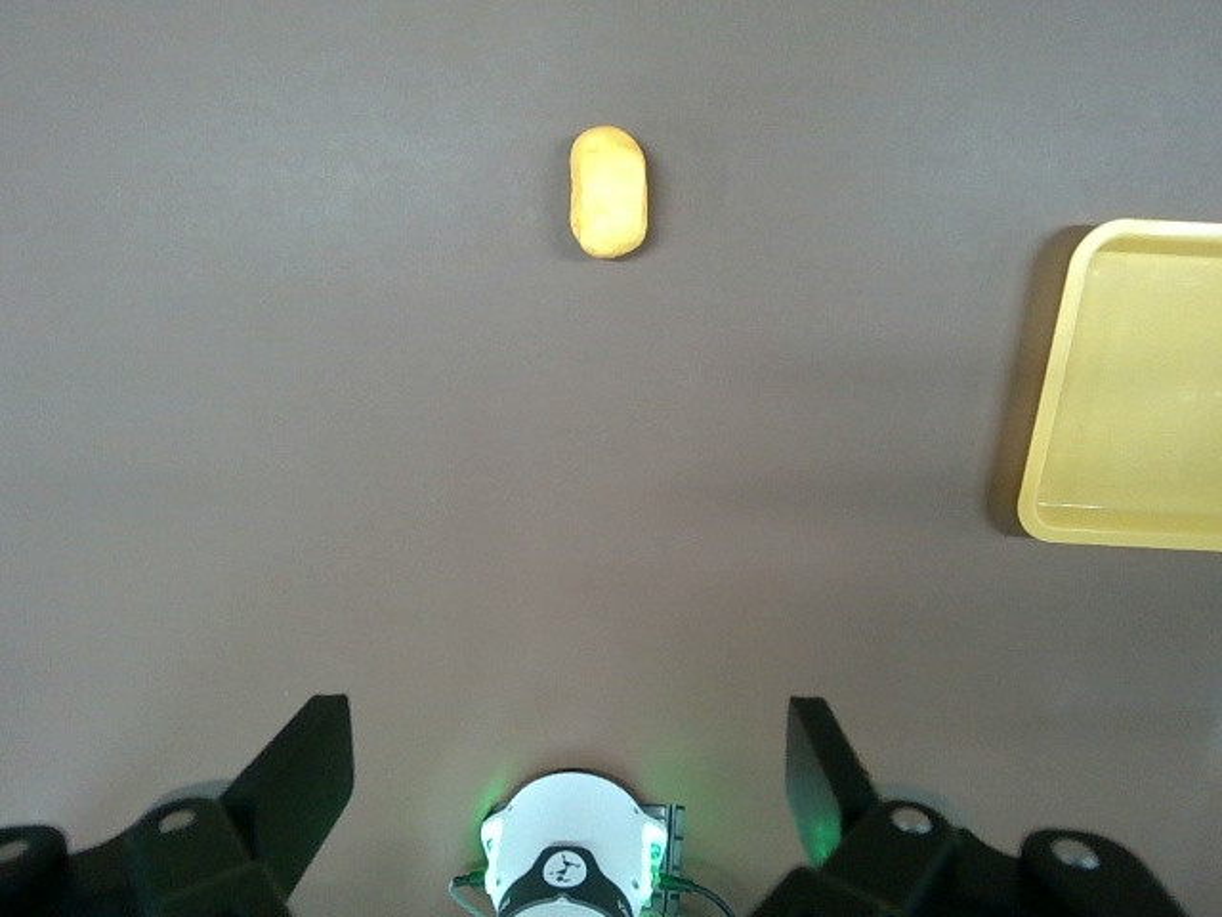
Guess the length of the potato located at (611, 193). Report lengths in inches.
roughly 3.6 inches
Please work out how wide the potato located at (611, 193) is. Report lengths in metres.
roughly 0.057 metres
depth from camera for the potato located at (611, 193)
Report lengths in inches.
roughly 20.8 inches
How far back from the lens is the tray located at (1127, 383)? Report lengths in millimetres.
roughly 595 millimetres
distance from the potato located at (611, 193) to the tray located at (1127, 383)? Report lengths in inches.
roughly 17.4 inches
